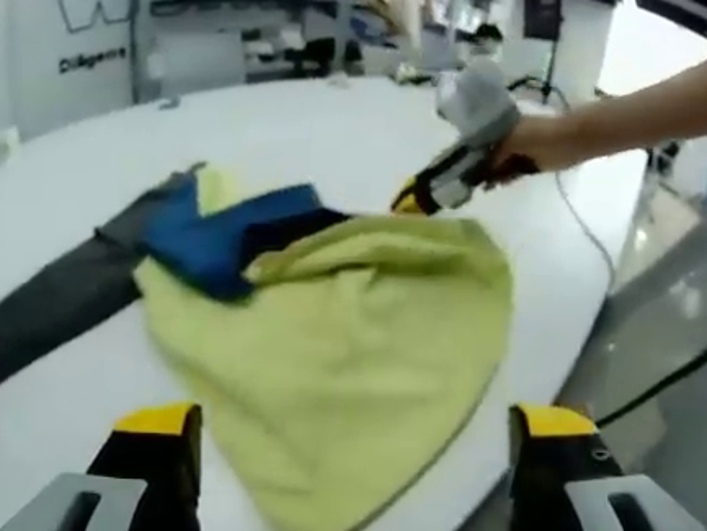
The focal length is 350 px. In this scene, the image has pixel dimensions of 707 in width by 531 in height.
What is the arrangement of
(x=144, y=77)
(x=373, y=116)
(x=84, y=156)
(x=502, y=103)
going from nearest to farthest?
1. (x=502, y=103)
2. (x=84, y=156)
3. (x=373, y=116)
4. (x=144, y=77)

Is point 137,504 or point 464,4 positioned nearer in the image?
point 137,504

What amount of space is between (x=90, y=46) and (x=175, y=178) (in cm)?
251.5

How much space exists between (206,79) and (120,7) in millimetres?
1212

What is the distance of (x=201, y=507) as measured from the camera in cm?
14.7

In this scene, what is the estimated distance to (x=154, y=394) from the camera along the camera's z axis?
7.81 inches

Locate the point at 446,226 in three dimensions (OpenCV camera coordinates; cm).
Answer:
(9.3, -3.9, 33.7)

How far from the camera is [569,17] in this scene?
3310mm

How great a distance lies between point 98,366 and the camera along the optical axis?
203 mm

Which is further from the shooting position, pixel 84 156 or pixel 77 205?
pixel 84 156

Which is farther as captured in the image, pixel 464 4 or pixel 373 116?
pixel 464 4

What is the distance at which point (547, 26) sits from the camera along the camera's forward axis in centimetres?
150.6

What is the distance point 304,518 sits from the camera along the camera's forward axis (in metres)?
0.150

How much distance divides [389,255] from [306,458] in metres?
0.189

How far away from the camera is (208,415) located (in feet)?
0.630

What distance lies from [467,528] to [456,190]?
11.60 inches

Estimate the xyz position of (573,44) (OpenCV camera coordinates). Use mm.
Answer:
(3112, -3082, 3427)

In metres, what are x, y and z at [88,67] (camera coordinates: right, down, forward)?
(-1.938, -1.425, 1.672)

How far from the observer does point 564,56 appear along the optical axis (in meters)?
3.576

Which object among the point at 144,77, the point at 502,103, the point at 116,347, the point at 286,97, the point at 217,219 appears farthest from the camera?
the point at 144,77

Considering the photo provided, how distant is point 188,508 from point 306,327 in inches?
7.43

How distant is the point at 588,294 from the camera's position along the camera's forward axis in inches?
12.79

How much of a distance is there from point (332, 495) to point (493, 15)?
197.37 inches
